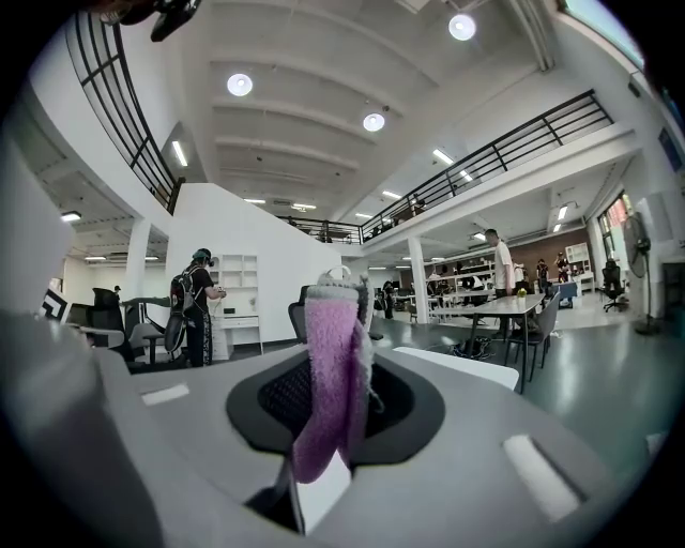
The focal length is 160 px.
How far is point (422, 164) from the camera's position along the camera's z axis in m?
5.206

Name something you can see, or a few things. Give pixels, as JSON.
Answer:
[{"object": "cloth", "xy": [331, 375]}]

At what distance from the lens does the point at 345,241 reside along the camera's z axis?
641.5 cm

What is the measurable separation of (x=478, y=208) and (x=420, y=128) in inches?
127.63

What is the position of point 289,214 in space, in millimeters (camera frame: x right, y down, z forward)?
(-2883, -2975, 8541)

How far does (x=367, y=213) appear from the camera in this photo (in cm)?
885.5

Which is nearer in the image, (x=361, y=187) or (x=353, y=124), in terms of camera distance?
(x=353, y=124)

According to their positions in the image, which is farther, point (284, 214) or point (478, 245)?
point (284, 214)

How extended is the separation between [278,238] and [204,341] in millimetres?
2502

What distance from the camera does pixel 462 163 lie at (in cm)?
284.0

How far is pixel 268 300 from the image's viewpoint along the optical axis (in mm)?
3120

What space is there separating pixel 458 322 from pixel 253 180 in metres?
9.275

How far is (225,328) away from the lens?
84.20 inches

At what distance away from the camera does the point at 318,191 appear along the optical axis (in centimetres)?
764.3

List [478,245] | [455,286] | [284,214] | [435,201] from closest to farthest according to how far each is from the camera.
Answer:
[455,286], [435,201], [478,245], [284,214]

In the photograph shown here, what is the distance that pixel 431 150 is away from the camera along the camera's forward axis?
14.088 ft

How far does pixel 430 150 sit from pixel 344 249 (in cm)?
460.1

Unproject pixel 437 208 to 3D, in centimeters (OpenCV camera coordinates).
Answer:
(224.1, -139.9, 333.5)
